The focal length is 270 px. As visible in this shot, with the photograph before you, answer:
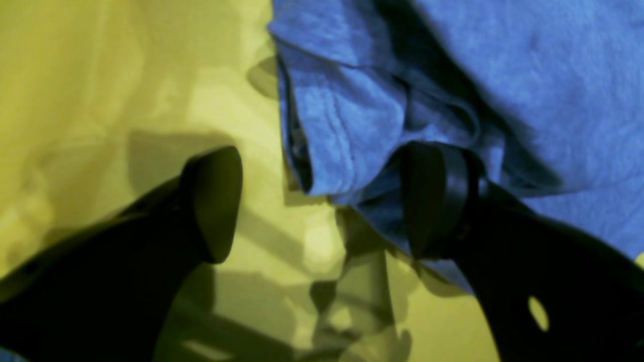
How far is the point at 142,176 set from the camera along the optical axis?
0.101 metres

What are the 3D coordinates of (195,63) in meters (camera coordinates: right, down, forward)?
(-0.052, -0.047, 0.107)

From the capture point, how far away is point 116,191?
9.9cm

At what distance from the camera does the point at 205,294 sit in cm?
10.9

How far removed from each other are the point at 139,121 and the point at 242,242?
6.1 cm

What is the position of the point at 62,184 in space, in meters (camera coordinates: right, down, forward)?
(-0.090, 0.000, 0.092)

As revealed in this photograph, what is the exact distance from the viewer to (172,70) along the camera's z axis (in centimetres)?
10.5

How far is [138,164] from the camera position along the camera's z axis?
102 millimetres

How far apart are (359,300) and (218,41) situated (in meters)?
0.126

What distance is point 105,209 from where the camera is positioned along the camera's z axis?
3.82 inches

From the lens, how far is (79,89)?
9.4cm

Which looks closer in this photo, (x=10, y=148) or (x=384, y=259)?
(x=10, y=148)

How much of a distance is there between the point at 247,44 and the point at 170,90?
36 millimetres

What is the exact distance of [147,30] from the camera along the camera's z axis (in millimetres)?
102

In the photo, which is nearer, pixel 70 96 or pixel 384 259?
pixel 70 96

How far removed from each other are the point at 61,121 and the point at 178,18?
2.20 inches

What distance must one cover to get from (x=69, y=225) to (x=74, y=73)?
0.174 ft

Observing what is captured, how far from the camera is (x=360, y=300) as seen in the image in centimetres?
12.5

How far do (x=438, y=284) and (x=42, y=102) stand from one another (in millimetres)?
176

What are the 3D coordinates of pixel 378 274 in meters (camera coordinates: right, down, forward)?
(0.024, 0.042, 0.127)
